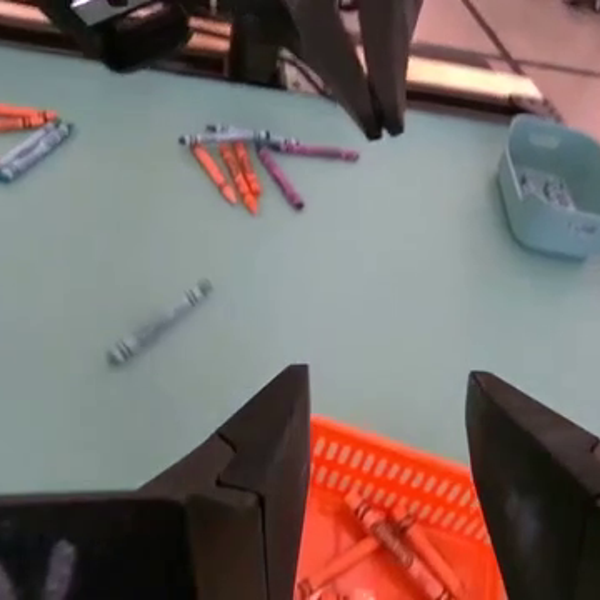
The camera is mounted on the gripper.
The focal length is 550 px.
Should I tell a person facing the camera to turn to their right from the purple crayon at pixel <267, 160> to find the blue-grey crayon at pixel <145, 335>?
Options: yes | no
yes
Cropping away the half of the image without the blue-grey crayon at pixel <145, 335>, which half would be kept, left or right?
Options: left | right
left
